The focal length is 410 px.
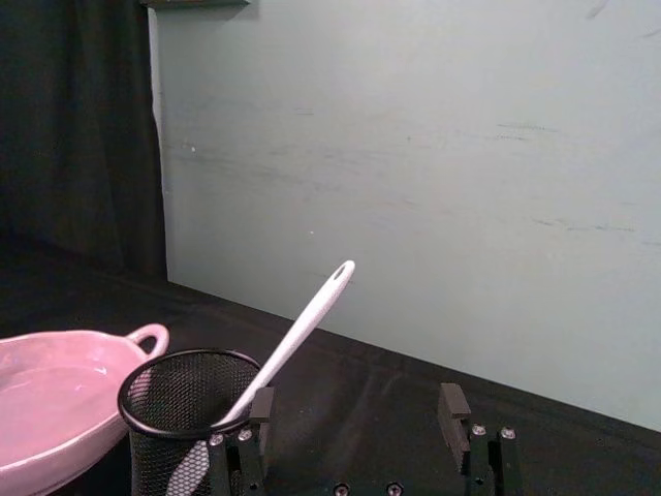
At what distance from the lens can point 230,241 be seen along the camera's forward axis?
936 millimetres

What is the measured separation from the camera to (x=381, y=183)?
0.759 meters

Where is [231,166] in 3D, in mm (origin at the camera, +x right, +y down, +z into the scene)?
(-214, -179, 885)

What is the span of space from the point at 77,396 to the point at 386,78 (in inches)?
25.29

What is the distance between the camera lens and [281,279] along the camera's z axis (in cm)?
90.6

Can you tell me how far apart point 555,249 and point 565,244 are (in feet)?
0.056

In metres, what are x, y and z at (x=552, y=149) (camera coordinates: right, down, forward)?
(0.348, -0.156, 0.632)

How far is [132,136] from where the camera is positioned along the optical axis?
0.892 metres

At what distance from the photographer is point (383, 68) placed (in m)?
0.706

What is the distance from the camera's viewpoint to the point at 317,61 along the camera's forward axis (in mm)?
750

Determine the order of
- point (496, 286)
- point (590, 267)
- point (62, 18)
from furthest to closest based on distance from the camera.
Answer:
point (62, 18) > point (496, 286) > point (590, 267)

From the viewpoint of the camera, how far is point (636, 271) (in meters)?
0.624

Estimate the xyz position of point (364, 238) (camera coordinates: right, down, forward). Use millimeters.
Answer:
(67, -21, 801)

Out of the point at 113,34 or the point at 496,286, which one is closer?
the point at 496,286

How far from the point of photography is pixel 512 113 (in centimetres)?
64.2

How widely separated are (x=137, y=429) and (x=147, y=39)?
2.945ft

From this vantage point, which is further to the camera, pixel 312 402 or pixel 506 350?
pixel 506 350

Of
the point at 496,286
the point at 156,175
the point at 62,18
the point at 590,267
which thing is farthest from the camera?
the point at 156,175

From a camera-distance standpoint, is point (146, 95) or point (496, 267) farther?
point (146, 95)

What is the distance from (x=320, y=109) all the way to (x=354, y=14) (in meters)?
0.168

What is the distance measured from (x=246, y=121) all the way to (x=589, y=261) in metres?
0.684

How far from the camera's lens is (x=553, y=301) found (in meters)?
0.687

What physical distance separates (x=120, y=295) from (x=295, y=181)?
1.308 ft
